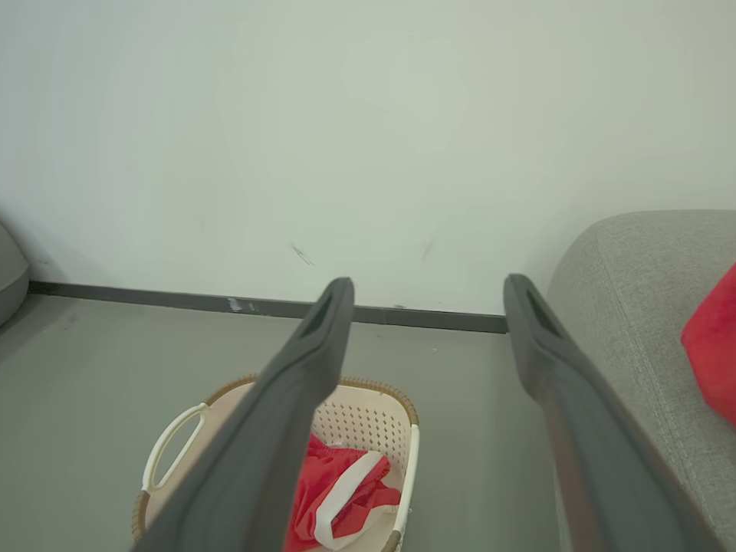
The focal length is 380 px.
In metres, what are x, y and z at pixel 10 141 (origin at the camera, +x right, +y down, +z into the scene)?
(-0.723, -0.273, 0.809)

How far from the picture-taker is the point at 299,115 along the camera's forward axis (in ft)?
1.95

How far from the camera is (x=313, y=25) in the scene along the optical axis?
20.14 inches

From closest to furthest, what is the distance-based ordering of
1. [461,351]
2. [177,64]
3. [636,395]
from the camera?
[636,395] → [177,64] → [461,351]

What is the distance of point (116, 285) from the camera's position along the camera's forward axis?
99.4 cm

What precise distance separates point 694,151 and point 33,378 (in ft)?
4.05

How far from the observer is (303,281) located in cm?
80.4

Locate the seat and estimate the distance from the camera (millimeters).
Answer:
(630,307), 299 millimeters

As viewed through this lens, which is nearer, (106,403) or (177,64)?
(177,64)

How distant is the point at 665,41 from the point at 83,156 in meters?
0.97

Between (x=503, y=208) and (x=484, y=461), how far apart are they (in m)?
0.38

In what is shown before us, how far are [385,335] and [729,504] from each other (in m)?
0.63

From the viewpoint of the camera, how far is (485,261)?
649mm

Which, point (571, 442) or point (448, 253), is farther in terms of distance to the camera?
point (448, 253)

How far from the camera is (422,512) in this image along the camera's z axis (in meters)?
0.50

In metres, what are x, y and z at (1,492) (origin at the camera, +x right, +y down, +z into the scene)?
(-0.570, 0.338, 0.618)

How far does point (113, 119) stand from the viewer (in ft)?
2.30

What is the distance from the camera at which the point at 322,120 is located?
1.928 ft
